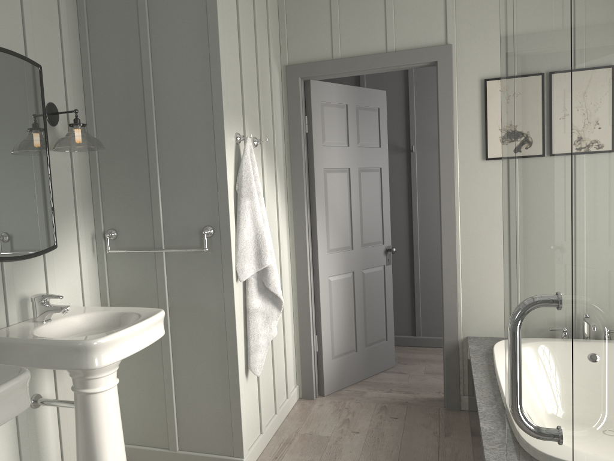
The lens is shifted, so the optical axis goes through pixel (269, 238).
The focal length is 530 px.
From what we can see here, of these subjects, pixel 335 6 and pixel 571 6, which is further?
pixel 335 6

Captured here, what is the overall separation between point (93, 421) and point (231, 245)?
3.16 ft

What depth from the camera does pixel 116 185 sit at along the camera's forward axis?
2.70 metres

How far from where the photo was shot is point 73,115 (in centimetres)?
260

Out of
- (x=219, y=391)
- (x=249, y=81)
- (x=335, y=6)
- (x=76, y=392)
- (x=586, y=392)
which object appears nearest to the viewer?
(x=586, y=392)

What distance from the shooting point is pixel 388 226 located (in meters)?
4.01

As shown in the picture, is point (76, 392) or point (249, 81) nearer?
point (76, 392)

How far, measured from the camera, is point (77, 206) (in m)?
2.61

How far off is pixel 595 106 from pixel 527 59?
20.5 inches

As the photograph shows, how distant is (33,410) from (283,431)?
142 cm

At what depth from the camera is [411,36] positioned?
3153 millimetres

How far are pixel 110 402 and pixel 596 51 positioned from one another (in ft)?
6.86

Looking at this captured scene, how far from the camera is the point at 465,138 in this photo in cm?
312

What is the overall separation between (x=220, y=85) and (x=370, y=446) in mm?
2029

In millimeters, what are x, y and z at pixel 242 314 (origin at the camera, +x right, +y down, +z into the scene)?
(-138, 383, 2672)

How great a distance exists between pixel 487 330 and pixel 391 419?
0.78 m

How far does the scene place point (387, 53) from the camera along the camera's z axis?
318 cm

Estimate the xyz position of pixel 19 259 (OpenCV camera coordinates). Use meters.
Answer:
(-1.06, 0.09, 2.24)

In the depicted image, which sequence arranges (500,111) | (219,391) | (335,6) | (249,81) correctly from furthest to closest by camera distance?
(335,6) > (500,111) > (249,81) > (219,391)

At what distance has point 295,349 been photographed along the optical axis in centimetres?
357

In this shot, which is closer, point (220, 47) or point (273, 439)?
point (220, 47)

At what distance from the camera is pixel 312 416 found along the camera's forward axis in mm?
3290

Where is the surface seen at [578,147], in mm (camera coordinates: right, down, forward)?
(382, -113, 655)
